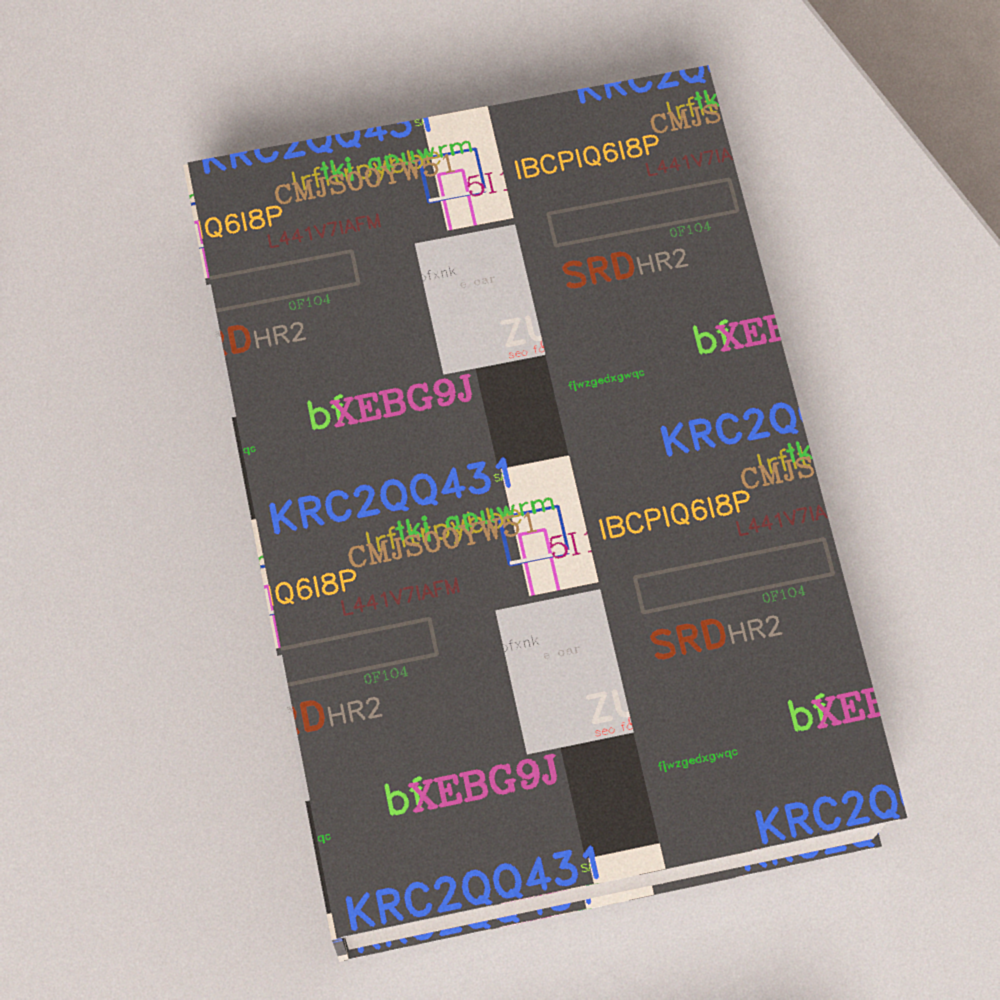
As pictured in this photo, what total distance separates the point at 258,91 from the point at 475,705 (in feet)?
0.552

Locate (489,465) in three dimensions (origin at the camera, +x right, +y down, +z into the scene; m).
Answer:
(-0.002, -0.007, 0.533)

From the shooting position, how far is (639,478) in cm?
53.2

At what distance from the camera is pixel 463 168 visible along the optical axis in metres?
0.554

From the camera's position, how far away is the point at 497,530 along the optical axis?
528 mm

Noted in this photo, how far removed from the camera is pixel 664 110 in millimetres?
558

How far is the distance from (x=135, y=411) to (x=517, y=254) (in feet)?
0.314

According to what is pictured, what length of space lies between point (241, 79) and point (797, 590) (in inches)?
7.30

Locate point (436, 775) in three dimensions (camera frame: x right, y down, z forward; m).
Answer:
(-0.013, 0.056, 0.512)

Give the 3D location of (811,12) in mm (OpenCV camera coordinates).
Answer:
(75, -117, 605)

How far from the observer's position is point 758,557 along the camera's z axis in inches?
20.75

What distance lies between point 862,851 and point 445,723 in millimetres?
98

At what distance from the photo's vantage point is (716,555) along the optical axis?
52.7 cm

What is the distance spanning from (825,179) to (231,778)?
196 mm

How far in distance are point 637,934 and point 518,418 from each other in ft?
0.370

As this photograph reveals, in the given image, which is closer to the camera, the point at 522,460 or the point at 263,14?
the point at 522,460

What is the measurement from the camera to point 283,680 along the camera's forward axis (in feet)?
1.702

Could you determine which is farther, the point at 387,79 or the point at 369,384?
the point at 387,79

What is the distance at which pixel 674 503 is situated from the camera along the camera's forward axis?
53.0 centimetres

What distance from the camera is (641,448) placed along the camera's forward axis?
1.752 ft
